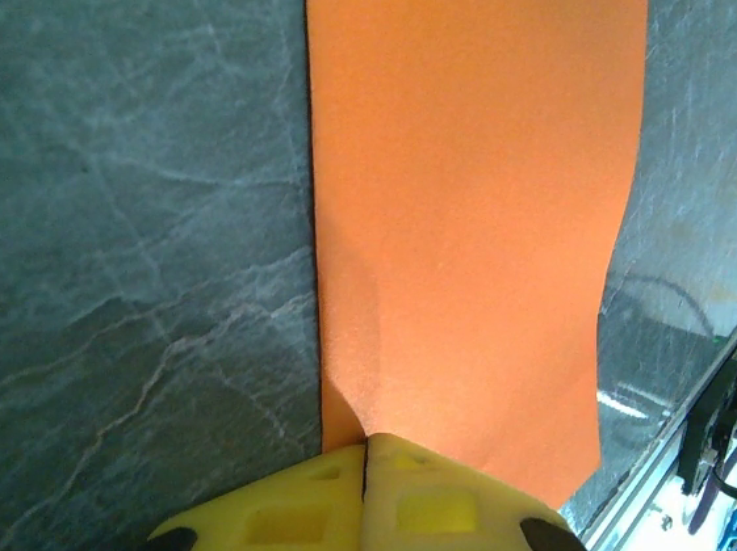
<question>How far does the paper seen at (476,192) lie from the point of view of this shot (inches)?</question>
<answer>3.8</answer>
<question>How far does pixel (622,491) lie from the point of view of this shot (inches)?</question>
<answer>9.4</answer>
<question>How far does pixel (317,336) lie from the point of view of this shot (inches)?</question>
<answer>3.0</answer>
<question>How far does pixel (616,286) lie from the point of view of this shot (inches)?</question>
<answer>6.4</answer>
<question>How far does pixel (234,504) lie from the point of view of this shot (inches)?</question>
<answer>2.7</answer>
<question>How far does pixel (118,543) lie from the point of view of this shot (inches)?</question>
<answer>2.5</answer>
